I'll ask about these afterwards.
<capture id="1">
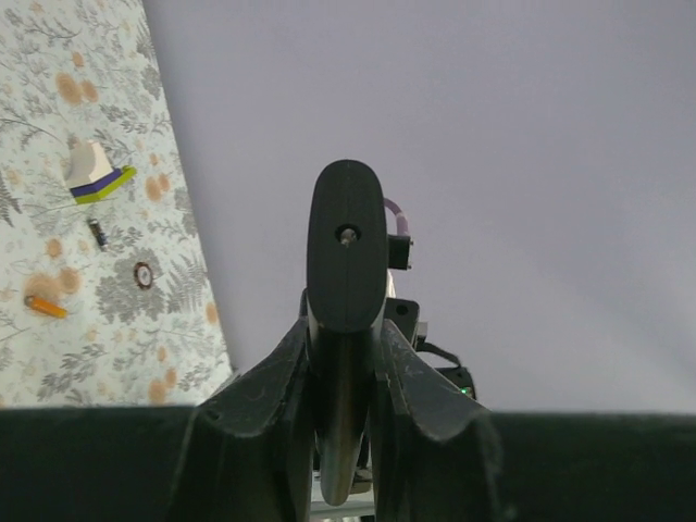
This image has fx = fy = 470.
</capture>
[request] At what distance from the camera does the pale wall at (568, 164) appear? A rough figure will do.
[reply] The depth of the pale wall at (568, 164) is 30 inches.
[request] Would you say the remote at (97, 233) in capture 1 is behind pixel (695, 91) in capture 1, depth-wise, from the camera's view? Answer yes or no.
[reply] No.
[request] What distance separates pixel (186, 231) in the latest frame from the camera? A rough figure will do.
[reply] Pixel (186, 231) in the latest frame lies at roughly 32 inches from the camera.
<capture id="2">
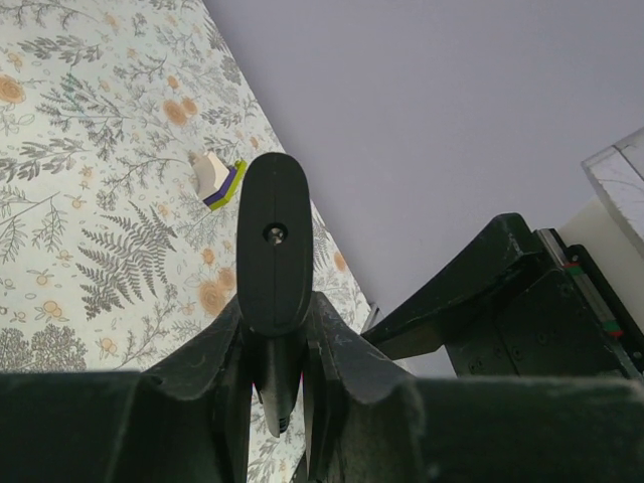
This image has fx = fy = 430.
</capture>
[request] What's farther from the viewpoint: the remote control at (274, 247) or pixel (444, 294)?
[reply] Between pixel (444, 294) and the remote control at (274, 247), the one that lies farther from the camera is pixel (444, 294).
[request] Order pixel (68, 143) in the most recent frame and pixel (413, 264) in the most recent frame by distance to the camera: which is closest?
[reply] Between pixel (413, 264) in the most recent frame and pixel (68, 143) in the most recent frame, the nearer to the camera turns out to be pixel (68, 143) in the most recent frame.
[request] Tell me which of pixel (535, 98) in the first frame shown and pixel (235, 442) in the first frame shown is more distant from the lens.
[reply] Of pixel (535, 98) in the first frame shown and pixel (235, 442) in the first frame shown, the one sitting further away is pixel (535, 98) in the first frame shown.
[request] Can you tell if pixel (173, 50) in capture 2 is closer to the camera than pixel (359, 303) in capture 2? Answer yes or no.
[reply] Yes.
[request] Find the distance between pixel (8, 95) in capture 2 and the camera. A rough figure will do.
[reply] Measured from the camera, pixel (8, 95) in capture 2 is 15 inches away.
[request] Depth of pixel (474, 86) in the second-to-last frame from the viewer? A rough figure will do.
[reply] The distance between the lens and pixel (474, 86) in the second-to-last frame is 30 inches.
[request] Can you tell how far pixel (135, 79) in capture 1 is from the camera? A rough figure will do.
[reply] Seen from the camera, pixel (135, 79) in capture 1 lies at a depth of 29 inches.
